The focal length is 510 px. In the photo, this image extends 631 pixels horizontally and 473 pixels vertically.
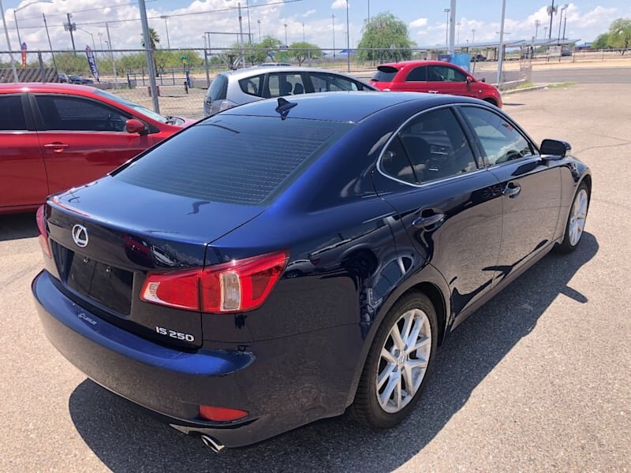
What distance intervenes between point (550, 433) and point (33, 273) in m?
4.32

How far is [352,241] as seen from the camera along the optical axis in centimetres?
219

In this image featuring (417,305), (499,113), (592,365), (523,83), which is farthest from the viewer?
(523,83)

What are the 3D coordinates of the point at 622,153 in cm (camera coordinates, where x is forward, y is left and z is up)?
(939, -564, 153)

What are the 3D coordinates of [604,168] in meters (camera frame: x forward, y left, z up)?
(8.24, -4.66, 1.10)

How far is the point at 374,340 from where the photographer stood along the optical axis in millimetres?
2295

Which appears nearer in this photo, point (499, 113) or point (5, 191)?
point (499, 113)

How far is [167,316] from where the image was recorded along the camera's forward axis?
1986 mm

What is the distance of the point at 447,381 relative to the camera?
2.99 m

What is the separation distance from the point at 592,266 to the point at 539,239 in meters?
0.98

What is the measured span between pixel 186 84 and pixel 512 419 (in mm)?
26023

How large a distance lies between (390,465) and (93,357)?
1.42 m

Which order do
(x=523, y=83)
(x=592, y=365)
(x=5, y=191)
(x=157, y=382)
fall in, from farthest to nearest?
1. (x=523, y=83)
2. (x=5, y=191)
3. (x=592, y=365)
4. (x=157, y=382)

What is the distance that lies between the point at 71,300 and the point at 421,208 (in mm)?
1760

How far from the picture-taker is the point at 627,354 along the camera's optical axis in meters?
3.21

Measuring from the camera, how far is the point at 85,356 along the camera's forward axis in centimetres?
228

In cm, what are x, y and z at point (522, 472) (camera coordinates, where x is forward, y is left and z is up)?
(231, -93, -107)

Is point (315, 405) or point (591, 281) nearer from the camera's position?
point (315, 405)

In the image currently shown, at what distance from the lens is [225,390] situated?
191cm

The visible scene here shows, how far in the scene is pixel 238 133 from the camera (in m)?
2.91

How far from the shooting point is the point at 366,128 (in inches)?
103

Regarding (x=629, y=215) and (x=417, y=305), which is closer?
(x=417, y=305)

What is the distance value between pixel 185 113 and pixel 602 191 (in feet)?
43.8
